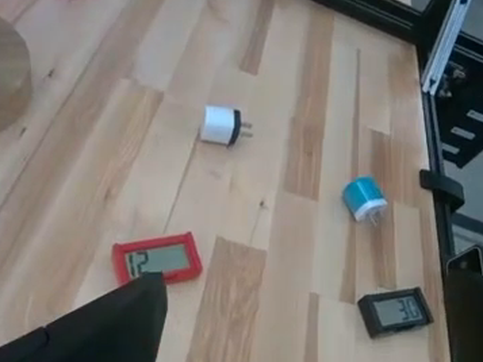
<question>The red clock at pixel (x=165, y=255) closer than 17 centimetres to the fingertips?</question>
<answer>Nope.</answer>
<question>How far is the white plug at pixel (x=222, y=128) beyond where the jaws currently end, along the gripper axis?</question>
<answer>0.331 metres.</answer>
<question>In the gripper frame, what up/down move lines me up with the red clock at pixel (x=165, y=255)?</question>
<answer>Down: 0.093 metres.</answer>
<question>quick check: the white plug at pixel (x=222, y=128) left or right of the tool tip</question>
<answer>Left.</answer>
